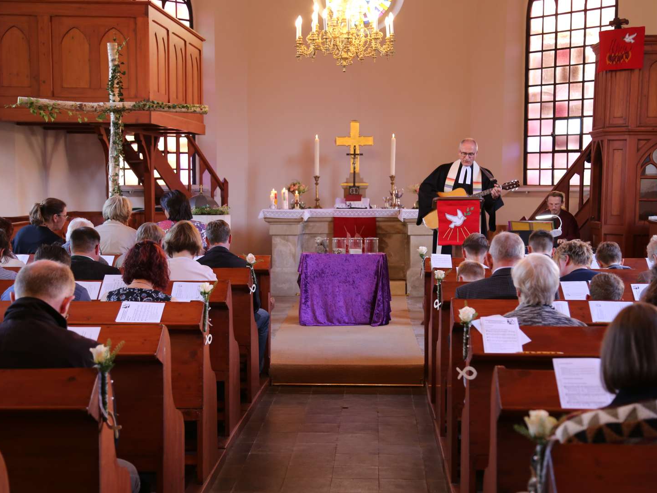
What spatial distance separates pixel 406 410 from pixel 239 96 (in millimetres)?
8555

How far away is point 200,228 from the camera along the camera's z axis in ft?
21.0

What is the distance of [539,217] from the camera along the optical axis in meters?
8.10

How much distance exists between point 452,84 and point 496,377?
10383 mm

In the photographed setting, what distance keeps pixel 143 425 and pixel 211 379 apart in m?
0.79

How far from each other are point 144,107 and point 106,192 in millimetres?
5916

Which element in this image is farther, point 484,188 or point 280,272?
point 280,272

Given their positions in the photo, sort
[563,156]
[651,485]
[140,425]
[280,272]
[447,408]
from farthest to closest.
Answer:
[563,156] > [280,272] > [447,408] > [140,425] > [651,485]

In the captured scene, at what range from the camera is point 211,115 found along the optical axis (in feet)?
38.8

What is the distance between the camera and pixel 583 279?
431cm

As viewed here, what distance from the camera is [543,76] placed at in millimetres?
11314

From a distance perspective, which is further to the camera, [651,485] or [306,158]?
[306,158]

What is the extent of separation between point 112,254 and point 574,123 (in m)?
8.44

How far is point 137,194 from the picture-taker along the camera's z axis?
1152 centimetres

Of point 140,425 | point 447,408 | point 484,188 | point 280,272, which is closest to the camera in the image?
point 140,425

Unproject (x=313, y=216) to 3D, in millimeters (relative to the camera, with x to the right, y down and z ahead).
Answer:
(-223, -450, 10281)

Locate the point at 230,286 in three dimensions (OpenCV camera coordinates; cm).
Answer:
(-58, 24, 407)

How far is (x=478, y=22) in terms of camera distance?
1164 cm

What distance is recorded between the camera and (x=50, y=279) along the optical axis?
2.59 meters

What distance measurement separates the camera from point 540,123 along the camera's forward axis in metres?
11.4

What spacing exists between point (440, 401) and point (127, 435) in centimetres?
204

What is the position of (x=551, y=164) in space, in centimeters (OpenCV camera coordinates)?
(375, -139, 1140)
